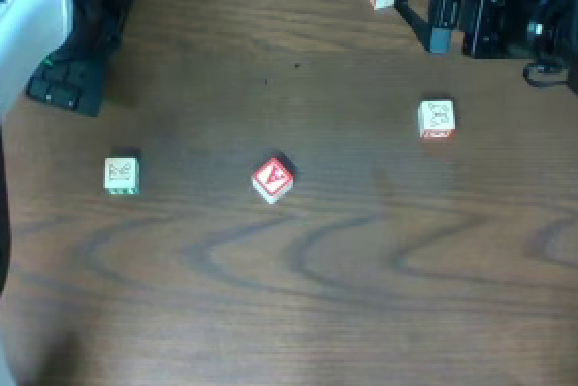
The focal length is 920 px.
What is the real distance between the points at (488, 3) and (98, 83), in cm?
35.1
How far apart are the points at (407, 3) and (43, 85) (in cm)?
34.1
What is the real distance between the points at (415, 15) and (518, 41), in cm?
9.3
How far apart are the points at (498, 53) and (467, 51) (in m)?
0.029
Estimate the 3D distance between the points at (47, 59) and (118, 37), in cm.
6.7
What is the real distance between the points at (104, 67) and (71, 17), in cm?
17.1
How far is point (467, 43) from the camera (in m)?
0.747
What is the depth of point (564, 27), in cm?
70.0
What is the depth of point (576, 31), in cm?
69.1
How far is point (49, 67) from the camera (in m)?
0.837
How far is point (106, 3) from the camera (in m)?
0.850
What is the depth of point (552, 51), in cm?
71.7
